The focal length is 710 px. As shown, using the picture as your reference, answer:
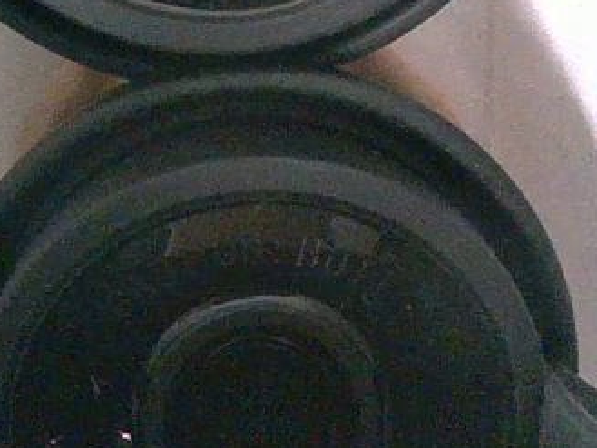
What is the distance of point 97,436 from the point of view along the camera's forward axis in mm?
86

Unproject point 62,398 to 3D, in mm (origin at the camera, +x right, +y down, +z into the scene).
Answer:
(-28, 20, 84)

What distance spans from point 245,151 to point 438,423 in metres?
0.040

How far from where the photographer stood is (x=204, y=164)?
0.253 feet

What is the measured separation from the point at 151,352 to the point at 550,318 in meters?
0.056

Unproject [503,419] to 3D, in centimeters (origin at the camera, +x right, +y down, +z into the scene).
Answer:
(2.4, 2.3, 8.9)

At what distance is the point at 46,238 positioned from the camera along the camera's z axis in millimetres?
79

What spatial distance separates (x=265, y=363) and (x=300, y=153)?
25mm

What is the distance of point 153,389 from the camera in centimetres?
8.3

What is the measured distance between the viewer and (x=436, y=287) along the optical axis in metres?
0.083

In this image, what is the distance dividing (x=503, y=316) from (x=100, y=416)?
4.9cm

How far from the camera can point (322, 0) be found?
9.1 cm

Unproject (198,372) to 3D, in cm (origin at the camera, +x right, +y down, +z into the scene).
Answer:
(-1.2, 1.7, 8.3)

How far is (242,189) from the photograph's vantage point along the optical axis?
0.077m

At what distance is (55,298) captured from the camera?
79 millimetres

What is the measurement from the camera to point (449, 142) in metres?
0.094

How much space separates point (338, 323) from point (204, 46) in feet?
0.129

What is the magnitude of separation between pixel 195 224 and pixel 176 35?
0.028 metres
